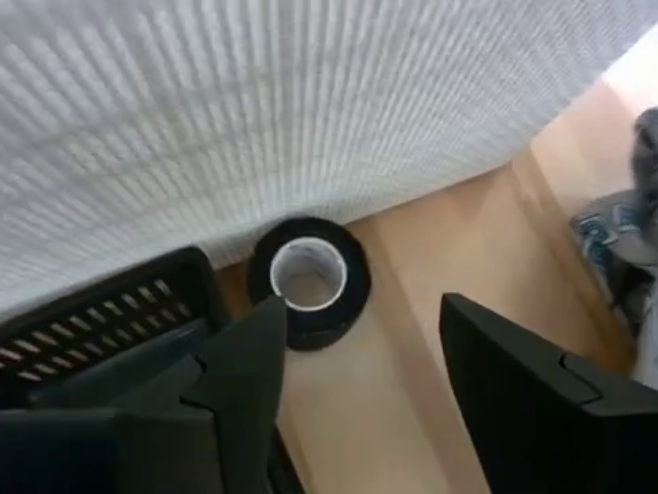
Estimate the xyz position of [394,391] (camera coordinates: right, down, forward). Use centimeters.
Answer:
(3.1, 6.9, 21.4)

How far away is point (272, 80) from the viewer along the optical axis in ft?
0.336

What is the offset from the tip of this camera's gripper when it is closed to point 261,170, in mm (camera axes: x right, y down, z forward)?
(-33, -42, 33)

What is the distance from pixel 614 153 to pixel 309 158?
0.214 meters

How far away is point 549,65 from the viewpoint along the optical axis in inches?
5.99

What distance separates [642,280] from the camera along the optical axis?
0.697 ft

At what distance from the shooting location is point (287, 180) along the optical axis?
0.514 feet

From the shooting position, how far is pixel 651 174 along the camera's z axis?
215 millimetres

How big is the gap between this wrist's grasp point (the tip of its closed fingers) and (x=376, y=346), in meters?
0.117

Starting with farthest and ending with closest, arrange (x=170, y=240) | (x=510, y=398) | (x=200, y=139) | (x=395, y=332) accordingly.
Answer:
(x=395, y=332), (x=170, y=240), (x=200, y=139), (x=510, y=398)

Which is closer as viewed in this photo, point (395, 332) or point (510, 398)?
point (510, 398)

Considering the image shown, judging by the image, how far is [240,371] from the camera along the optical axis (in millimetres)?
70

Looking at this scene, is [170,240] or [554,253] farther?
[554,253]

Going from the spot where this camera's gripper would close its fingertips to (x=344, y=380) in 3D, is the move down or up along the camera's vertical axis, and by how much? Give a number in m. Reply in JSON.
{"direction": "down", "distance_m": 0.046}

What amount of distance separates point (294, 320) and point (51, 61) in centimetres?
12.3

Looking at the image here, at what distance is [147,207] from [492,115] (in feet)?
0.433

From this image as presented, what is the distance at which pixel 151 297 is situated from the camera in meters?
0.188

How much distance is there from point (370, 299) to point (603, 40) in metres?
0.144

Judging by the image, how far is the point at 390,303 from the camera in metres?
0.229

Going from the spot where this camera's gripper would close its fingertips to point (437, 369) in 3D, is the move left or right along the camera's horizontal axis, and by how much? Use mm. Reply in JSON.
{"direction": "right", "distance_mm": 42}

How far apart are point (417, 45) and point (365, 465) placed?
0.175 metres

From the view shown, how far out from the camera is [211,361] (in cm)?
7.2

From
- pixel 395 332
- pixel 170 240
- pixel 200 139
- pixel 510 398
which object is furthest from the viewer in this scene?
pixel 395 332

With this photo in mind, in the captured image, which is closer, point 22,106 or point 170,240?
point 22,106

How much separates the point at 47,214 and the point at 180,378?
0.255 feet

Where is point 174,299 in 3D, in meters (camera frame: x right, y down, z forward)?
(-0.067, 0.023, 0.196)

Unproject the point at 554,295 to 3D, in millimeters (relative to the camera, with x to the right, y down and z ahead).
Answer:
(117, 25, 233)
